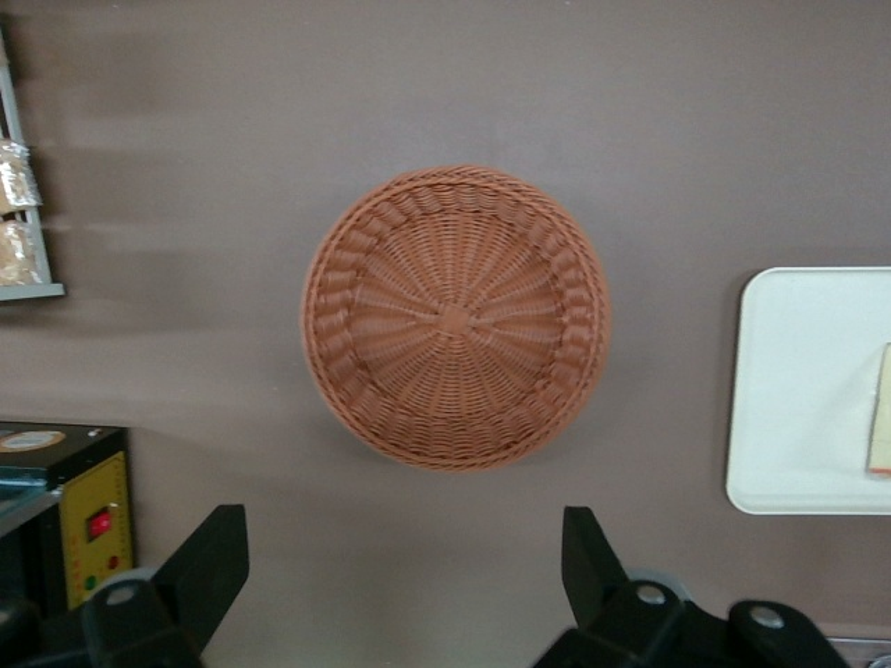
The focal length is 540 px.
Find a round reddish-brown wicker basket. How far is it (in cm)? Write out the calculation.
Position in the image: (455, 299)
Edges: (348, 210), (564, 426)
Size in the image = √((564 − 348)² + (426 − 210)²) = 305 px
True size ≈ 29.0 cm
Depth = focal length × true size ÷ size in the image = 540 × 29.0 ÷ 305 = 51.3 cm
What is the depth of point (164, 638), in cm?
8.6
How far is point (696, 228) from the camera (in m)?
0.544
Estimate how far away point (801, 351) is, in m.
0.558
